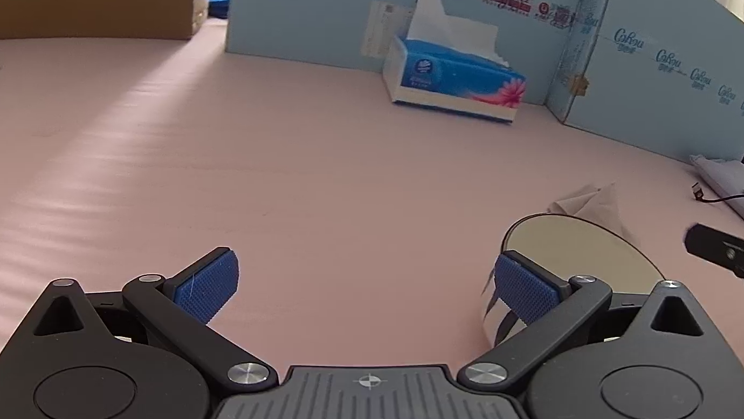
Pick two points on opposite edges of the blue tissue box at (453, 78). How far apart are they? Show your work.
Physical size ≈ 6.7 cm
Opposite edges: (448, 110), (458, 52)
Size in the image = sqrt((458 - 448)^2 + (110 - 52)^2) = 59 px
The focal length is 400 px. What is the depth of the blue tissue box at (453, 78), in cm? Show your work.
Distance from the camera = focal length * physical size / size in the image = 400 * 6.7 / 59 = 45.4 cm
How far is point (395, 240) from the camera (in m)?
0.250
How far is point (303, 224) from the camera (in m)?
0.244
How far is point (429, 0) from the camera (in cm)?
45.1
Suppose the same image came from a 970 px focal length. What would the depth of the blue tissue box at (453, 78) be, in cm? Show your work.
Distance from the camera = focal length * physical size / size in the image = 970 * 6.7 / 59 = 110.2 cm
